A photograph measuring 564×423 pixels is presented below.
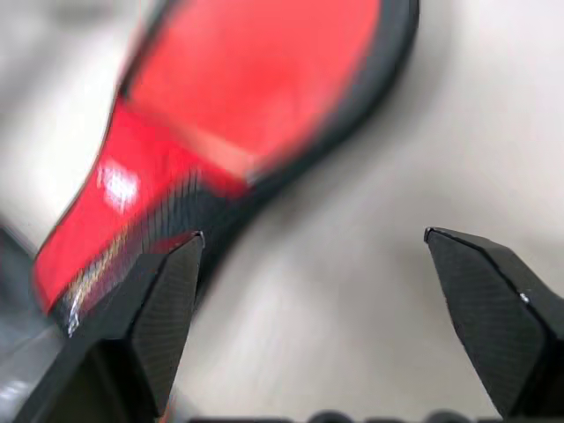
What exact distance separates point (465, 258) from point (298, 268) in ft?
0.25

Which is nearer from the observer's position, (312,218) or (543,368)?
(543,368)

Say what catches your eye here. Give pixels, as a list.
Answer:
- case (256, 88)

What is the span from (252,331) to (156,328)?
0.09 meters

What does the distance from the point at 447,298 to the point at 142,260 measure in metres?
0.08

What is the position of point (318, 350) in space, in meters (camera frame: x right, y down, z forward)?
(0.017, 0.057, 0.139)

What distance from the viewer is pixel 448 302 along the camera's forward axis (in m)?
0.09

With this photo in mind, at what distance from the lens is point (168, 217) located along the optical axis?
147 mm

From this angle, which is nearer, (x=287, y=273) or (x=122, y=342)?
(x=122, y=342)

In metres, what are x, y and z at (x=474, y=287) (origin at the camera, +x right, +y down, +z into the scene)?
(0.046, 0.018, 0.080)

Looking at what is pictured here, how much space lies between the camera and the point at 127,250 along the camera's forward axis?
15.1 centimetres

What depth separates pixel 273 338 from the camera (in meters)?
0.15

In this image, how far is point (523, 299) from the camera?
6.5 centimetres

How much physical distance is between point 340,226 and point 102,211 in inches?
4.31

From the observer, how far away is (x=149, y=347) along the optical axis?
0.211ft

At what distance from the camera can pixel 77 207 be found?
0.17 metres

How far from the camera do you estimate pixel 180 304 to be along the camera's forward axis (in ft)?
0.27

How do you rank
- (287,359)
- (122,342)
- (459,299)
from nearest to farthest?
1. (122,342)
2. (459,299)
3. (287,359)
